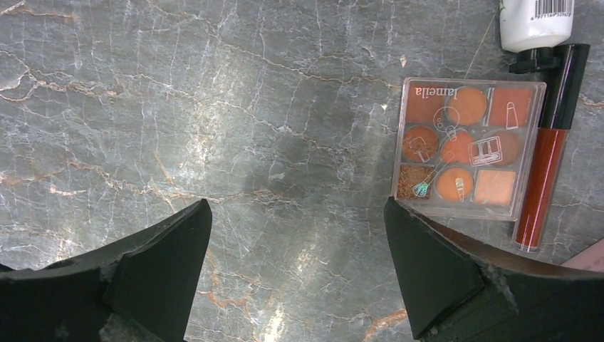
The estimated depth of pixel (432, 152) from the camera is 0.156 m.
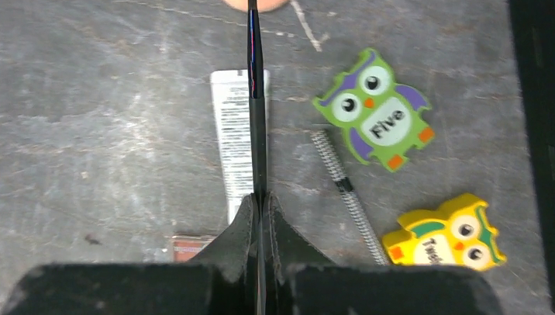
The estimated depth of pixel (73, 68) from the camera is 0.223 m.
